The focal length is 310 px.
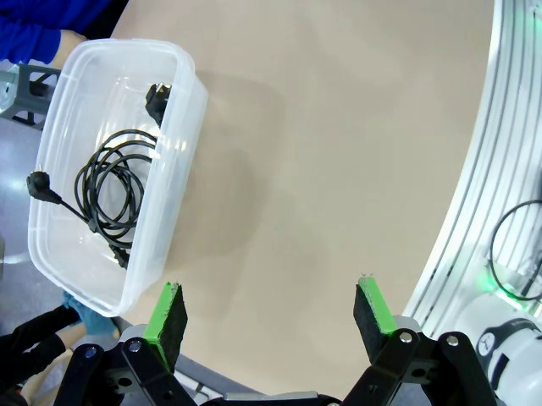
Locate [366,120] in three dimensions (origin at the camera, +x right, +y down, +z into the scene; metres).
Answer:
(0.122, -0.111, 0.364)

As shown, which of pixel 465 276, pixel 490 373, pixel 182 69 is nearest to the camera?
pixel 182 69

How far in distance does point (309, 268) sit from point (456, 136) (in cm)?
26.1

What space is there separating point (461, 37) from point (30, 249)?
2.277 feet

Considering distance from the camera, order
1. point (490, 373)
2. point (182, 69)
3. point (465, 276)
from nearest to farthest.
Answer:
point (182, 69)
point (490, 373)
point (465, 276)

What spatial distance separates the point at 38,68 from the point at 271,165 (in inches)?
68.07

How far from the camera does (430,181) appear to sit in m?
0.351

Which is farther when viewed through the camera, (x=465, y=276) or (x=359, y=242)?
(x=465, y=276)

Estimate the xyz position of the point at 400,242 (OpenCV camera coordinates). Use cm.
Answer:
(16.5, 4.2, 36.3)

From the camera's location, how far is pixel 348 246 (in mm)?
377

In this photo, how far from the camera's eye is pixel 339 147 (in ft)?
1.223

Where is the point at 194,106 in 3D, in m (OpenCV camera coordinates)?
(-0.093, -0.128, 0.361)

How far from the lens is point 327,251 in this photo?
38.3cm

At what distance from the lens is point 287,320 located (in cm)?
39.9

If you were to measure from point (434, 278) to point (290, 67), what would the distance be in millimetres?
429

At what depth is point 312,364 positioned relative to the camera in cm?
39.5

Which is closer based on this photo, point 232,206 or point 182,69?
point 182,69

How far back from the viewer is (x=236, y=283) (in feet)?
1.349

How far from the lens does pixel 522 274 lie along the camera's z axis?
0.449m

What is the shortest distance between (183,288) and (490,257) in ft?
1.742

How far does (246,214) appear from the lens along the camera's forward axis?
0.403 metres

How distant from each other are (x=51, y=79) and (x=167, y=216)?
76.31 inches
